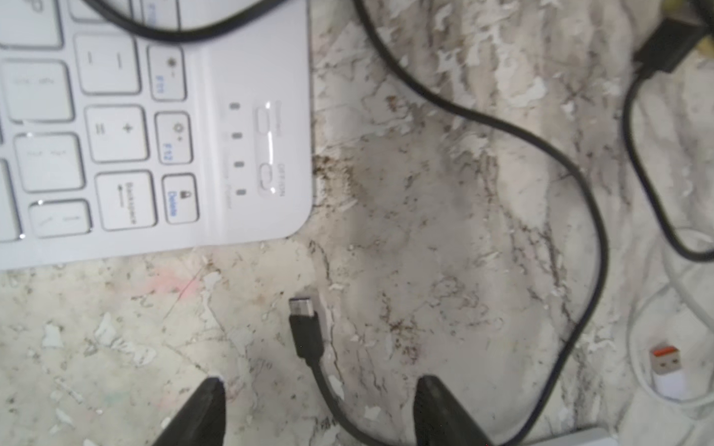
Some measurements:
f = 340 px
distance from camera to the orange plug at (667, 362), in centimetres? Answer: Approximately 22.2 centimetres.
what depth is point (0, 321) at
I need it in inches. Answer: Approximately 3.4 inches.
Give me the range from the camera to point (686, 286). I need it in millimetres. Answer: Approximately 218 millimetres.
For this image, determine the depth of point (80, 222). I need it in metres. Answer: Approximately 0.085 metres.
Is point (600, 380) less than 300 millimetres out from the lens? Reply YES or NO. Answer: YES.
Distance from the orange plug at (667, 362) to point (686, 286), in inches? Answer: Approximately 1.6 inches.
